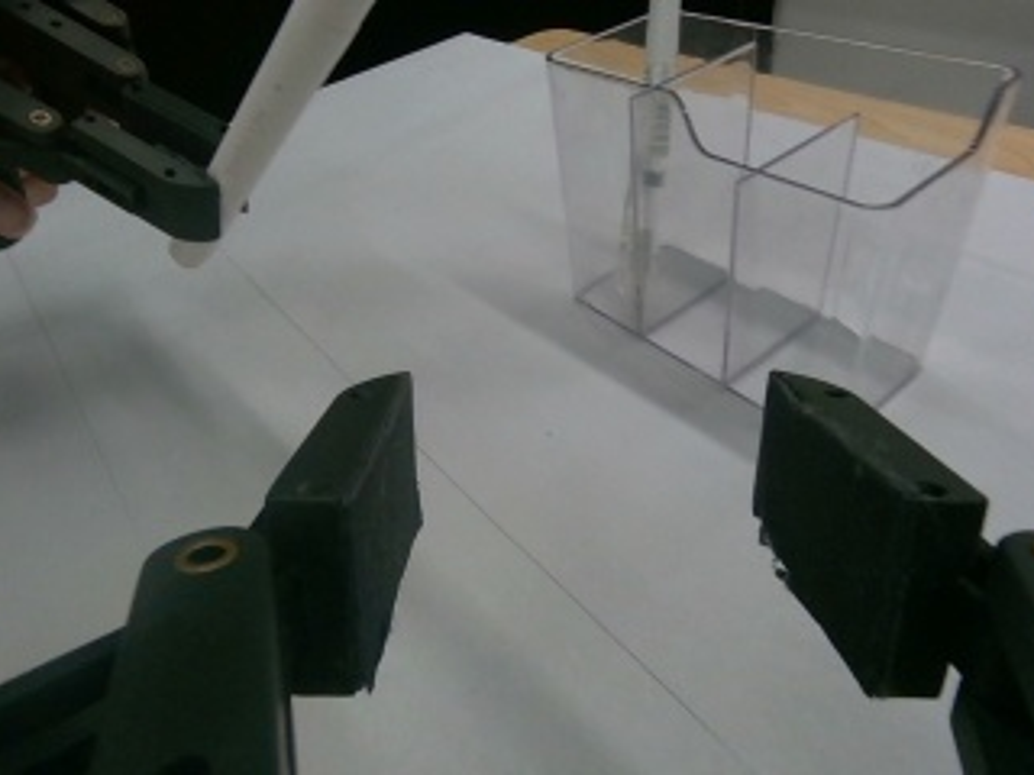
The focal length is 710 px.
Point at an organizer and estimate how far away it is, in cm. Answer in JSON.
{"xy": [767, 247], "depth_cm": 19.9}
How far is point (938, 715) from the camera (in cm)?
16.3
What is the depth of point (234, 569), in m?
0.064
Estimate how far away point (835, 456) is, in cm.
8.0
